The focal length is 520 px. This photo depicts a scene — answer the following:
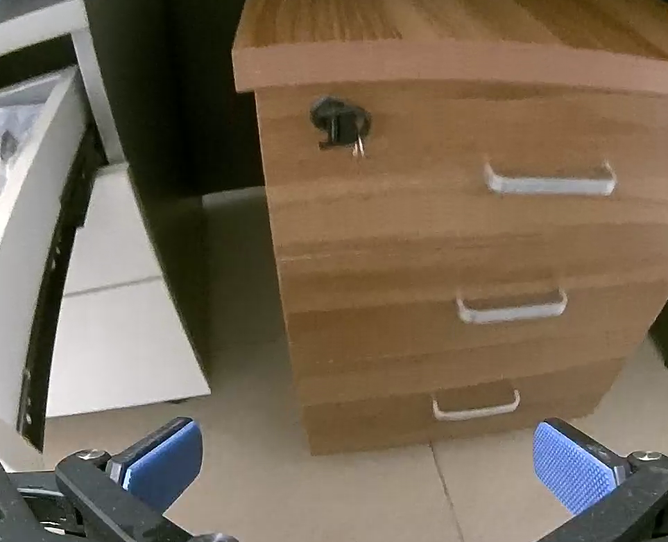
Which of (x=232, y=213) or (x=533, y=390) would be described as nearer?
(x=533, y=390)

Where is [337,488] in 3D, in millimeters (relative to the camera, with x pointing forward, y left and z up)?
(639, -2, -284)

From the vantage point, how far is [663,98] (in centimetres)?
29.0

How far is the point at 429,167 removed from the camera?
12.93 inches

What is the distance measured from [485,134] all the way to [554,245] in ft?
0.420

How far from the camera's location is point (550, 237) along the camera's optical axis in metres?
0.381

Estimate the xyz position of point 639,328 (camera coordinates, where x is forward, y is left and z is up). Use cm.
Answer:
(48.8, -32.7, -5.9)

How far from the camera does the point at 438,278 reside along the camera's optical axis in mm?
405

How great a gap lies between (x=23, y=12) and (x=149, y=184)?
24.3 centimetres

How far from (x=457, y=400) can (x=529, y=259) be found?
215 millimetres

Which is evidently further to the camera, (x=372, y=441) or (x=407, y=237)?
(x=372, y=441)

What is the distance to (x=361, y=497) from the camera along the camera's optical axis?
629mm

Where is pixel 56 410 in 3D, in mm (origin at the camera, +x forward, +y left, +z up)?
(647, 398, -192)

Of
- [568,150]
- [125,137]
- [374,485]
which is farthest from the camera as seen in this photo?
[374,485]

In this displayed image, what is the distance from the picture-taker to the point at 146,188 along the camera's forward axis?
49.6 centimetres

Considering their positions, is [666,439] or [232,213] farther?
[232,213]

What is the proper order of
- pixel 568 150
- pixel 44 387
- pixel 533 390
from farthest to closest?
pixel 533 390, pixel 568 150, pixel 44 387

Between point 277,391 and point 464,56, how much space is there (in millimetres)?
580

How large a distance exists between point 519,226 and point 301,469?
17.77 inches

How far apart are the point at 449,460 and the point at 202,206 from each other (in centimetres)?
66.0

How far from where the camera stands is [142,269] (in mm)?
504

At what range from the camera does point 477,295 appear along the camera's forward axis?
0.424 meters

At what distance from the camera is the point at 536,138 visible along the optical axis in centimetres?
31.5
